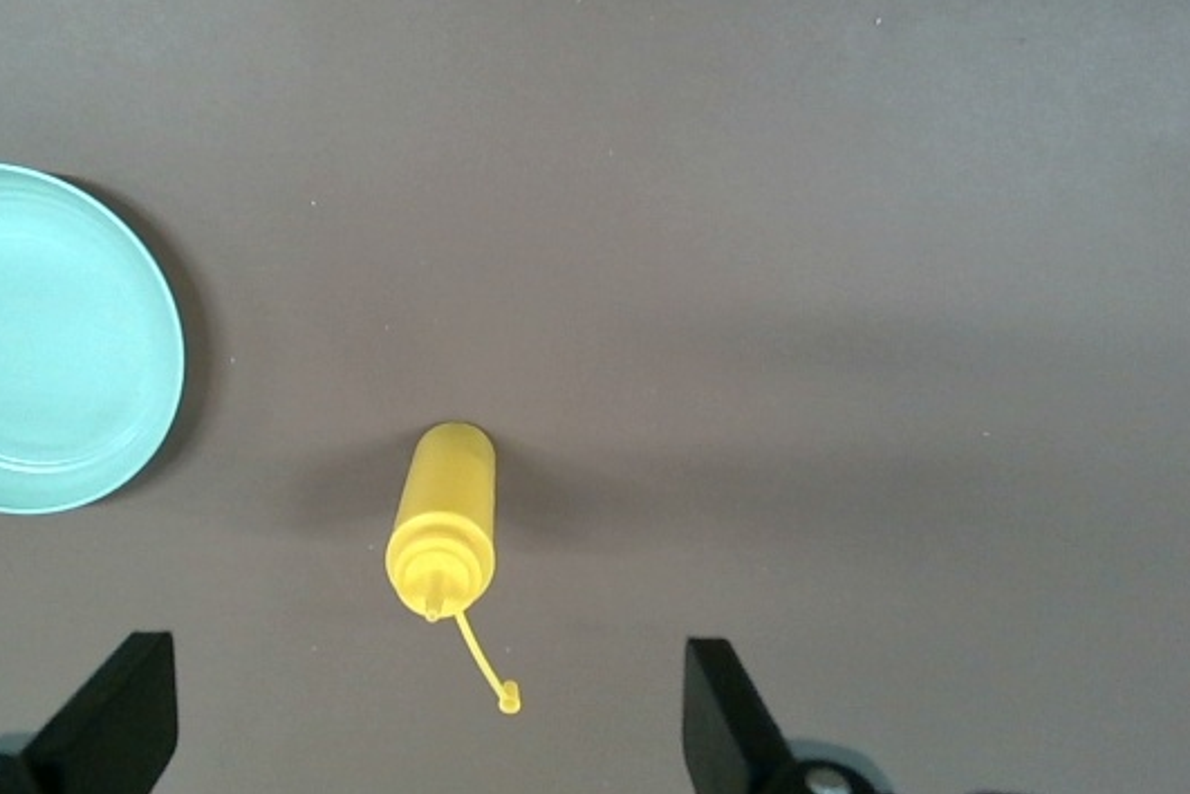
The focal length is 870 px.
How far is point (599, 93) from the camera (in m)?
0.464
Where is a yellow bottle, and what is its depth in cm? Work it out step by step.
Location: (440, 543)
Edges: (389, 577), (494, 566)
Span in the image = √((494 - 389)² + (577 - 566)²) = 106 px
True span ≈ 4.6 cm
Distance = focal length · true span / span in the image = 870 · 4.6 / 106 = 37.8 cm
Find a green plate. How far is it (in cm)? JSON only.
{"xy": [3, 337], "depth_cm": 49.3}
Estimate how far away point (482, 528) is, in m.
0.386
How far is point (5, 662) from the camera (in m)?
0.547
